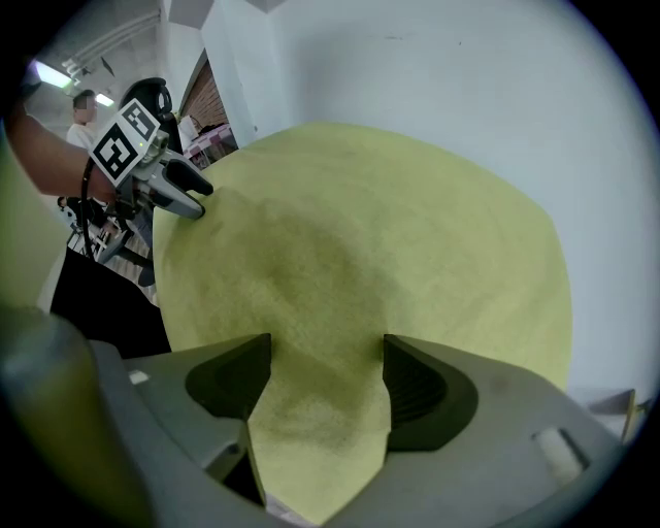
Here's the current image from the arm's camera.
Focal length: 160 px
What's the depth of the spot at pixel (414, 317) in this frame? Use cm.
11.1 cm

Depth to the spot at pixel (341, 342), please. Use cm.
10.7 cm

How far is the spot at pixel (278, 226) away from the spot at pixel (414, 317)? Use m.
0.164 m

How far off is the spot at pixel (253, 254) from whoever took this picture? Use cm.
15.5 cm

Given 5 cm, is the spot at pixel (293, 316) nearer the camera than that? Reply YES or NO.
NO

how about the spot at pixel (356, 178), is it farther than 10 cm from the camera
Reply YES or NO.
YES

